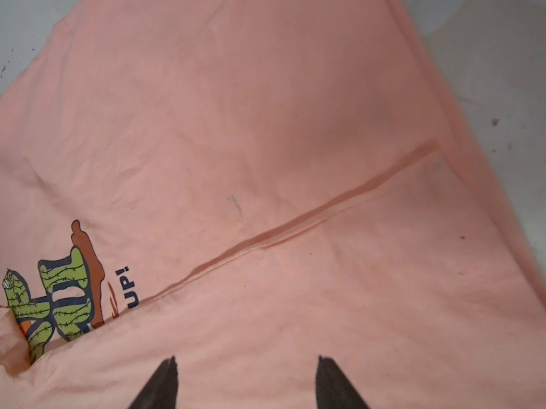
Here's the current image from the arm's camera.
The side offset from the fingertips to the cloth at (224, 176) works out to 13 millimetres left.
According to the wrist camera, the cloth sits relative to the claw's center line at 21 millimetres up.
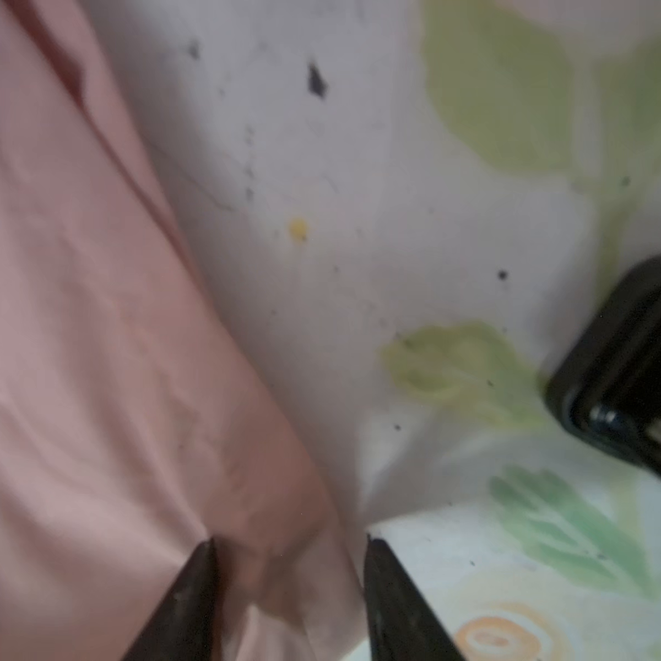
The side offset from the fingertips to the pink garment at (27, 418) works out to 67 millimetres left.
According to the wrist camera, the pink garment sits relative to the claw's center line at 29 millimetres up.
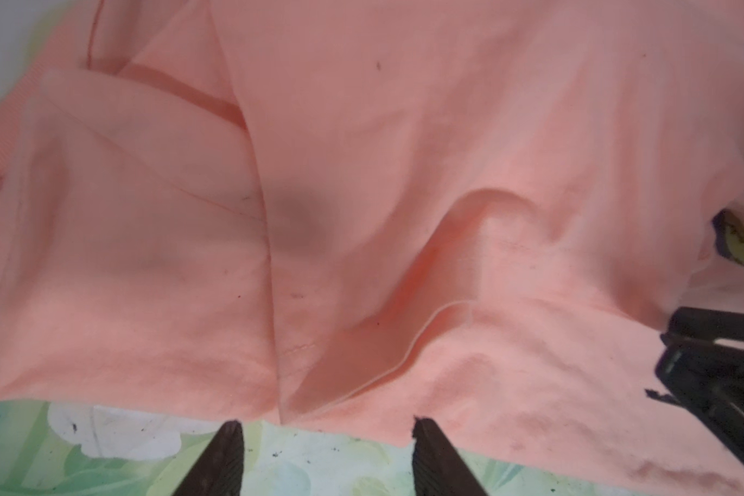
The side offset from the fingertips to the dusty-pink garment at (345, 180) works out to 7 millimetres right.
According to the wrist camera, the dusty-pink garment sits relative to the claw's center line at 45 millimetres up.
